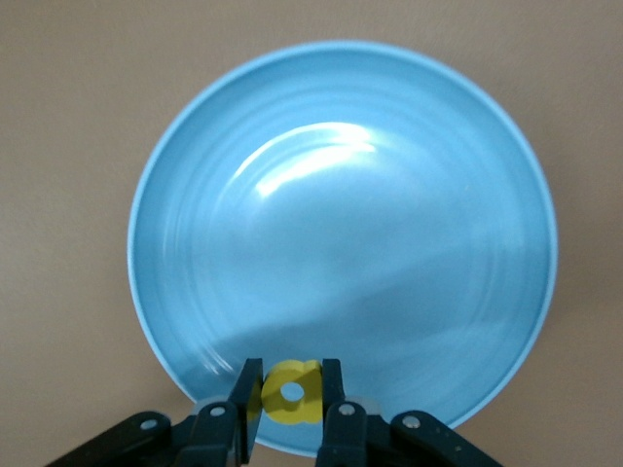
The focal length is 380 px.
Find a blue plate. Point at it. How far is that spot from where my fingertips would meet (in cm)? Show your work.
Where the fingertips would meet: pixel (290, 380), depth ≈ 16.4 cm
Blue plate: pixel (343, 203), depth ≈ 18.9 cm
Ahead = object depth - fingertip depth = 18.9 - 16.4 = 2.5 cm
Right of the fingertips ≈ 2.5 cm
Down from the fingertips ≈ -7.9 cm
Straight-line distance = √(ahead² + right² + down²) = √(2.5² + 2.5² + (-7.9)²) = 8.7 cm
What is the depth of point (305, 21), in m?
0.178
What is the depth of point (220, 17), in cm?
17.9
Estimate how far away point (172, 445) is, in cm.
10.7
